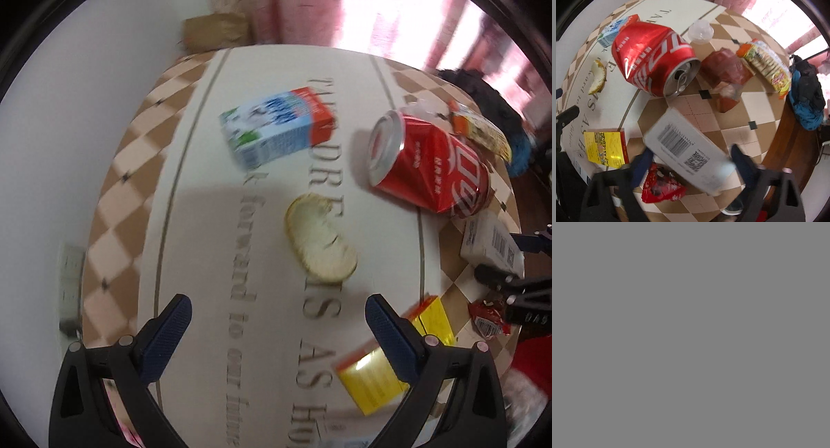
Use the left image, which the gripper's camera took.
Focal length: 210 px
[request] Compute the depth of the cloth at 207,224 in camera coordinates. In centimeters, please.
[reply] 16.4 centimeters
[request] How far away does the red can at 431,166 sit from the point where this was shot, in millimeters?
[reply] 118 millimeters
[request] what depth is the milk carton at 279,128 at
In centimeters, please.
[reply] 14.7 centimeters
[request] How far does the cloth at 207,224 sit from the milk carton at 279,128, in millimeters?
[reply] 95 millimeters
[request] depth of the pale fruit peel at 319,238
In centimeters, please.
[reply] 15.5 centimeters
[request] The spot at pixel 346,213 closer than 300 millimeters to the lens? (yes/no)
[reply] Yes
